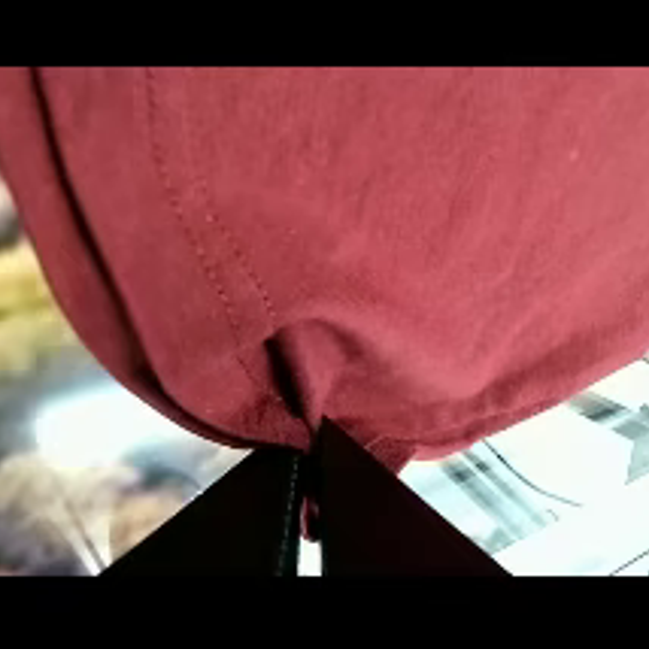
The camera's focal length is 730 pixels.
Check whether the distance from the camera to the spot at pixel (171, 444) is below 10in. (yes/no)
yes

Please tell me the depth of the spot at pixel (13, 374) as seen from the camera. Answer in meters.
0.125

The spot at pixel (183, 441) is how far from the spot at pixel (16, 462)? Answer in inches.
1.3

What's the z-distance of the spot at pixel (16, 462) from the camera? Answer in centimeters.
13.6

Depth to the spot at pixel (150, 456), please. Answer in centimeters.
15.3

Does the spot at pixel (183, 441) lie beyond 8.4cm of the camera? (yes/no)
yes

